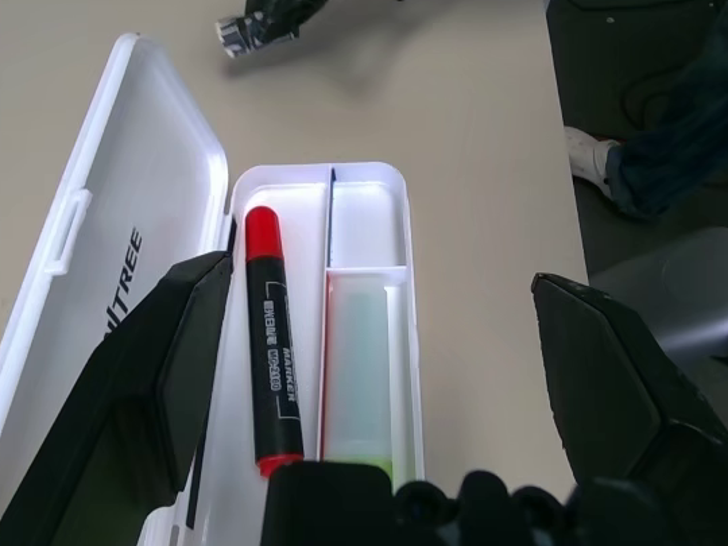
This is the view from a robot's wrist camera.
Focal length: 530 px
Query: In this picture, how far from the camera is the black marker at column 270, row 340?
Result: It's 22 cm away.
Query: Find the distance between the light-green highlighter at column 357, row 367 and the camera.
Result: Maybe 22 cm.
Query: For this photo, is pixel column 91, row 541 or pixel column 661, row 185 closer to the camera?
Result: Pixel column 91, row 541 is closest.
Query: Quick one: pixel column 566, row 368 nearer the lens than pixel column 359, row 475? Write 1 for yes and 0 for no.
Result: 0
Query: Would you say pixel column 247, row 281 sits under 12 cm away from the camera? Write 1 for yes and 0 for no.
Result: 0
